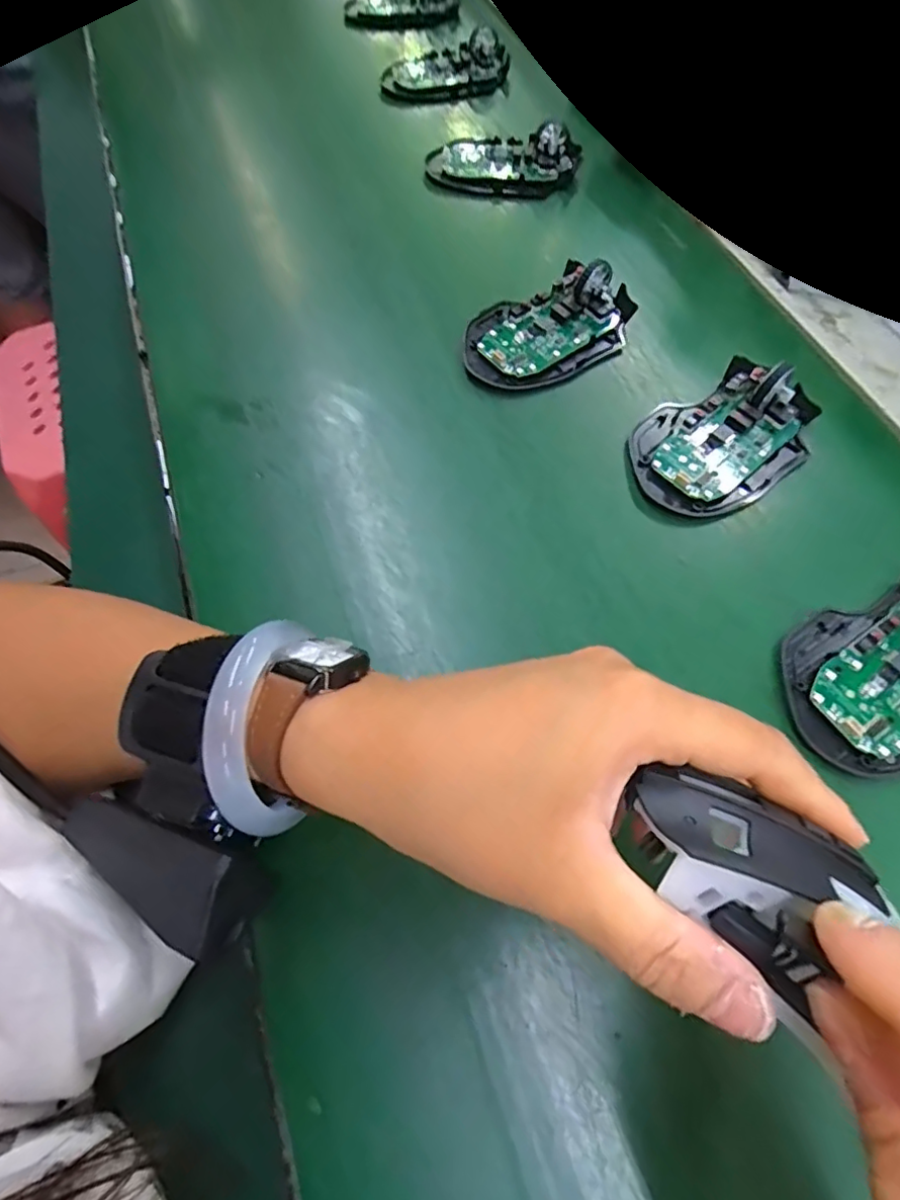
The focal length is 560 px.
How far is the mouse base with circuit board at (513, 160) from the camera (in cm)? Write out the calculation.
Edges: (426, 180), (581, 149)
Real size ~ 11.8 cm
Size in pixels = sqrt((581 - 426)**2 + (180 - 149)**2) = 158 px
Distance from the camera = focal length * real size / size in pixels = 560 * 11.8 / 158 = 41.8 cm
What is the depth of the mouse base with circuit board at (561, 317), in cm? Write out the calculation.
Edges: (469, 377), (625, 286)
Real size ~ 10.9 cm
Size in pixels = sqrt((625 - 469)**2 + (377 - 286)**2) = 181 px
Distance from the camera = focal length * real size / size in pixels = 560 * 10.9 / 181 = 33.7 cm
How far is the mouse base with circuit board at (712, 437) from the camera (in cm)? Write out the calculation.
Edges: (641, 495), (803, 391)
Real size ~ 10.4 cm
Size in pixels = sqrt((803 - 641)**2 + (495 - 391)**2) = 193 px
Distance from the camera = focal length * real size / size in pixels = 560 * 10.4 / 193 = 30.2 cm
